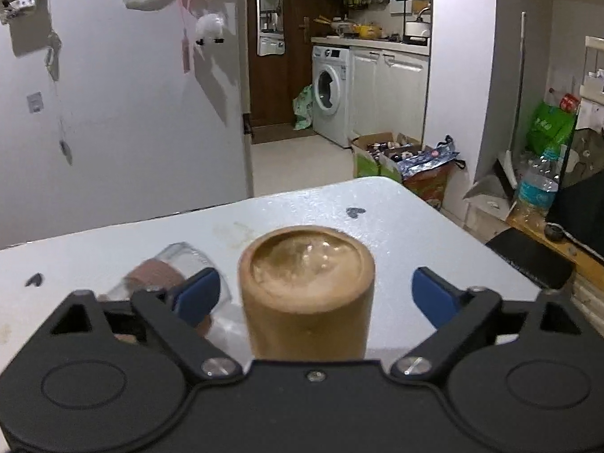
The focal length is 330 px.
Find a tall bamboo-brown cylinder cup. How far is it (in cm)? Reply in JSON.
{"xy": [308, 309], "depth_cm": 12.8}
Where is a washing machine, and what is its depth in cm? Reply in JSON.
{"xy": [330, 63], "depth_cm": 255.0}
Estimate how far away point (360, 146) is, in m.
2.01
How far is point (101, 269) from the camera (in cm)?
30.1
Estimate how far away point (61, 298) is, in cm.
25.4
